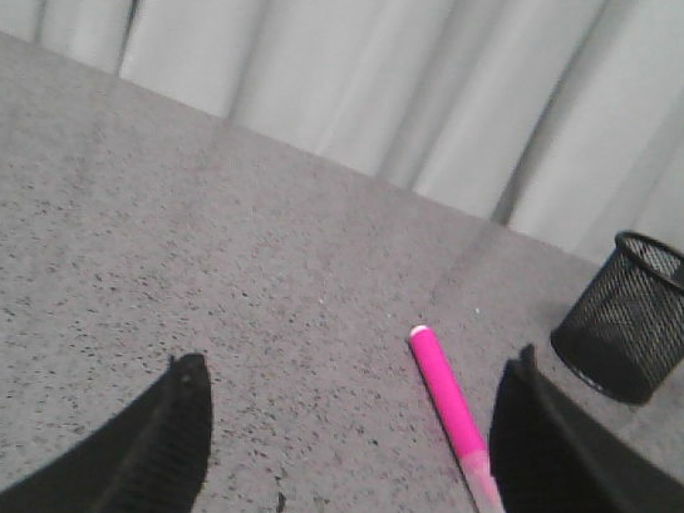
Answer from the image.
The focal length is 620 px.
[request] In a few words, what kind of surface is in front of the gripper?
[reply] A speckled grey surface
[request] Using depth, how far is the bin @ (x=640, y=334) from the pen @ (x=448, y=408)? In centimeters, please.
[reply] 16.1 cm
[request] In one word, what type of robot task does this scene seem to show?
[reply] Grasping
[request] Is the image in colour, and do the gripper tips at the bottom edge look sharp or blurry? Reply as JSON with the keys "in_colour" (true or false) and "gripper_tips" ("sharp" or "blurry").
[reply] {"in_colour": true, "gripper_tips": "blurry"}
[request] In this image, is the pen @ (x=448, y=408) over 76 cm away from the camera? Yes or no?
[reply] no
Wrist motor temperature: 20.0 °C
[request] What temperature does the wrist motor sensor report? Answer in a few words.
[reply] 20.0 °C
[request] Straight-line distance, point (x=261, y=344) to point (x=418, y=321)? In centimeters, please.
[reply] 12.8 cm
